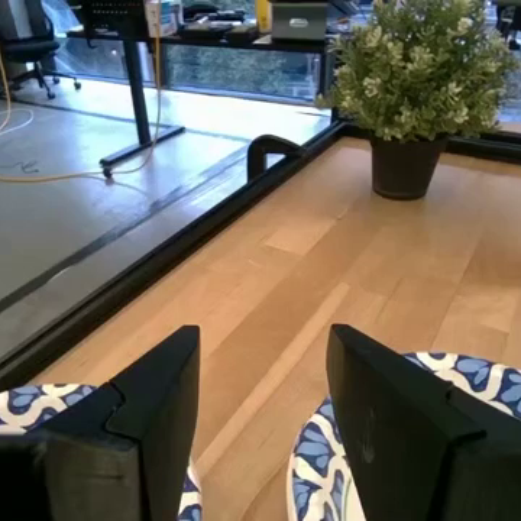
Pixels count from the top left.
| axial distance tip to the plant near <430, 62> | 391 mm. |
| shift to point the jaws at the plant near <430, 62> | 187 mm right, then 85 mm up. |
